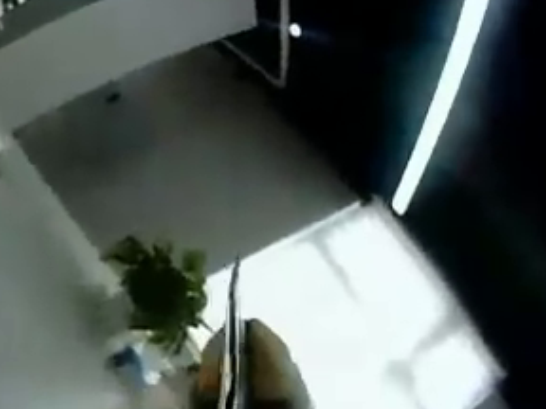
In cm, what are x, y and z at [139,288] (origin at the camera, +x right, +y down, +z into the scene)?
(-38.2, 23.8, 108.7)

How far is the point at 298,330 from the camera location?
2470mm

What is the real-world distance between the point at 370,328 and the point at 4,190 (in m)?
2.313

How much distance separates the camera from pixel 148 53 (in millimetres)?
2725

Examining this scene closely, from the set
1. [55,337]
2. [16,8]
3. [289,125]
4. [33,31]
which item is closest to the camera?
[55,337]

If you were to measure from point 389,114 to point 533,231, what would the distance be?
1.358 meters

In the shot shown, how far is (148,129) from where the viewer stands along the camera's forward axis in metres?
3.171

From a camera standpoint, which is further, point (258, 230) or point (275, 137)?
point (275, 137)

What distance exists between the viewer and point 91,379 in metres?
0.732

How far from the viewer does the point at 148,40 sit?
264.4 cm

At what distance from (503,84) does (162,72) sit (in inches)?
112.99

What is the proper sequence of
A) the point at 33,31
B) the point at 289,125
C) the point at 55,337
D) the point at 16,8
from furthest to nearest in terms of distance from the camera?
the point at 289,125, the point at 16,8, the point at 33,31, the point at 55,337

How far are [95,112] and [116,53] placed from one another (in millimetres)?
841

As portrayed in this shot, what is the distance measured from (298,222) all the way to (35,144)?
7.595 feet

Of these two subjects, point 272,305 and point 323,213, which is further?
point 323,213

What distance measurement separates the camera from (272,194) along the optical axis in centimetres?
295.3

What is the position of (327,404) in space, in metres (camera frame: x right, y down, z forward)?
(0.357, 1.203, 2.224)

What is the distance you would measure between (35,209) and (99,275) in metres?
0.536

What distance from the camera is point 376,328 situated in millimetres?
2517

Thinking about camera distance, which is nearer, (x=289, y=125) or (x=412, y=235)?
(x=412, y=235)

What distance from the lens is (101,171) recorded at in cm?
292.1

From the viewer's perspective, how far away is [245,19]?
2954mm

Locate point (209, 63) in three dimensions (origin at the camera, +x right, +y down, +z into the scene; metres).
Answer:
(-0.576, -1.377, 3.684)
